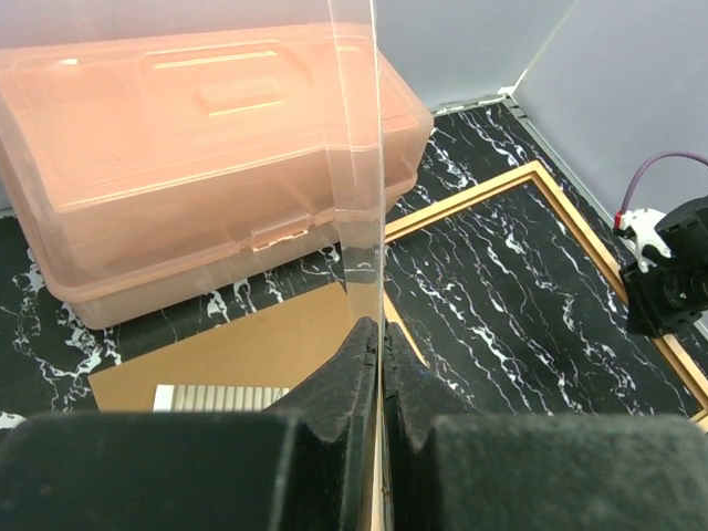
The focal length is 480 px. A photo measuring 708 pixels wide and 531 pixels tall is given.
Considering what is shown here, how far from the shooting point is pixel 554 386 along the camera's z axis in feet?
2.133

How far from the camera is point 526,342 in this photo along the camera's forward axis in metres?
0.677

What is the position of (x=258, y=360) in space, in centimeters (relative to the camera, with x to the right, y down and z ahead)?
(-10.9, 10.8, 55.6)

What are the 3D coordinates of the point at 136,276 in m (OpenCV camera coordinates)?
(-0.200, 0.010, 0.453)

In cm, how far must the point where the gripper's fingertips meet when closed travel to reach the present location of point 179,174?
31.7

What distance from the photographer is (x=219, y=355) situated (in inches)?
21.56

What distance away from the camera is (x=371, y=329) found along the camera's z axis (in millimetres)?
131

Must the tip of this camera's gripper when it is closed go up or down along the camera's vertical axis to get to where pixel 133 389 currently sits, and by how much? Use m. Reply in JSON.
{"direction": "down", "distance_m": 0.109}

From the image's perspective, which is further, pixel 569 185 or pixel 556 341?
pixel 569 185

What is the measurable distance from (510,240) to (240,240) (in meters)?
0.465

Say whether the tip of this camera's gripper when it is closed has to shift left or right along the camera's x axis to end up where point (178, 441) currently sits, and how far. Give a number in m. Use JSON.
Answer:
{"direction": "left", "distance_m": 0.020}

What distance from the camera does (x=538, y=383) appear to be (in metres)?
0.646

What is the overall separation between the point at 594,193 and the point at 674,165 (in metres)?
0.165

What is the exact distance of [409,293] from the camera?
666 mm

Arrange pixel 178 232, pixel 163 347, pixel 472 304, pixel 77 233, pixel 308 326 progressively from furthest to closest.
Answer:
pixel 472 304, pixel 308 326, pixel 163 347, pixel 178 232, pixel 77 233

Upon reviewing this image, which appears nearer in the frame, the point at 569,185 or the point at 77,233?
the point at 77,233

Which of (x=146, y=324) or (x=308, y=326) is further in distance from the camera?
(x=308, y=326)

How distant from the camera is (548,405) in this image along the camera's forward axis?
2.074 feet

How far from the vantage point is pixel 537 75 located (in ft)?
3.199

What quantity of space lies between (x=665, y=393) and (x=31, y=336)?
0.841 metres

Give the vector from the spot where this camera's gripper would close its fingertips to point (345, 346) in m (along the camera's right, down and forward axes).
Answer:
(-0.010, 0.000, -0.033)

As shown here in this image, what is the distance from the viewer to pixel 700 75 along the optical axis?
2.399 ft

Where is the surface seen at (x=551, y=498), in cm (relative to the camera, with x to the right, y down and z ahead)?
(1.2, 1.5, 2.9)

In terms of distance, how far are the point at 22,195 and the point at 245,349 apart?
0.263 meters

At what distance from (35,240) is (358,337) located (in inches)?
15.58

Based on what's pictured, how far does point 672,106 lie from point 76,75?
86.7 cm

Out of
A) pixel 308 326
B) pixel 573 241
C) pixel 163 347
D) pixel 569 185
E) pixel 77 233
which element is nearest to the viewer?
pixel 77 233
